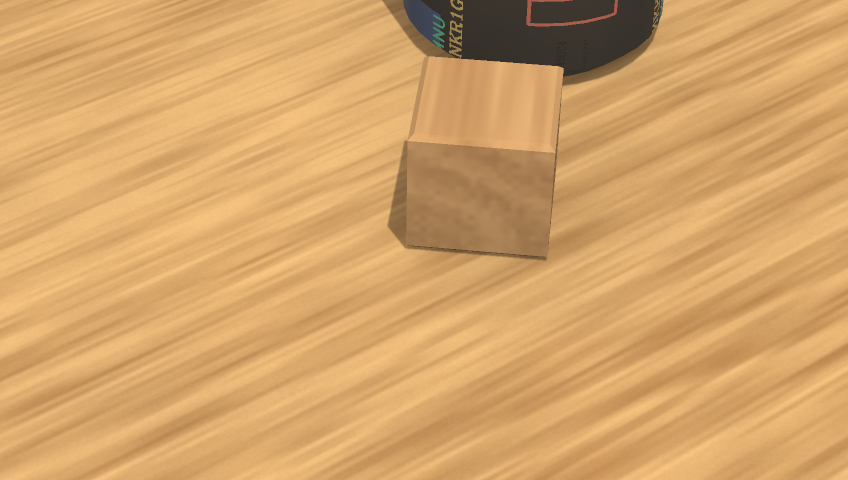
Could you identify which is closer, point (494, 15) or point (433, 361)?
point (433, 361)

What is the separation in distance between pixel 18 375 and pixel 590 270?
13.3cm

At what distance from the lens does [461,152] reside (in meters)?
0.433

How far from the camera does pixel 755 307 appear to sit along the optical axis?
43.9 centimetres

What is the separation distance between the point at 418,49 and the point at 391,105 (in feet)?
0.088

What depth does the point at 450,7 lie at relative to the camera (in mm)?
496

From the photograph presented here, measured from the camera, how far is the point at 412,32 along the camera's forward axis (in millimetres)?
523

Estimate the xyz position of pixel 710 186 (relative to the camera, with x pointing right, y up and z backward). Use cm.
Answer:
(7.1, 1.3, -47.3)

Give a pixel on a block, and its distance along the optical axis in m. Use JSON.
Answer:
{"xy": [483, 156], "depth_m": 0.433}

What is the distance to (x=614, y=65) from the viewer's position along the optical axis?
513 millimetres

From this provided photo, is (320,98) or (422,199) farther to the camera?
(320,98)

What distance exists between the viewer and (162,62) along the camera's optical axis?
51.1cm

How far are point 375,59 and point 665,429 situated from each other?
0.496 feet

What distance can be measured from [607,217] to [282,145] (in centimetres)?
8.5

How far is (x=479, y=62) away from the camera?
0.454 metres

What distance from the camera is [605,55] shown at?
501mm

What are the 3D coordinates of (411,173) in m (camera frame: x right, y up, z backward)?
(-0.003, 0.015, -0.438)

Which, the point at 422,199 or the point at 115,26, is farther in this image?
the point at 115,26
